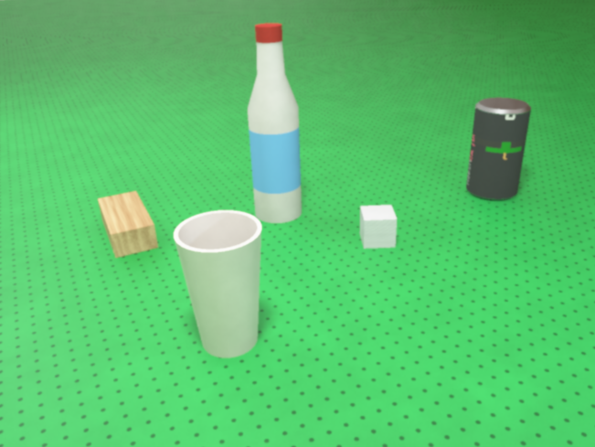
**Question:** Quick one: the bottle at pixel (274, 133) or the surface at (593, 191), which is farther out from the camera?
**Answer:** the surface at (593, 191)

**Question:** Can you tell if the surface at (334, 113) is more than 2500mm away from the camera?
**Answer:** no

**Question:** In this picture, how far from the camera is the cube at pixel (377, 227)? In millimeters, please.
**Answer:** 601mm

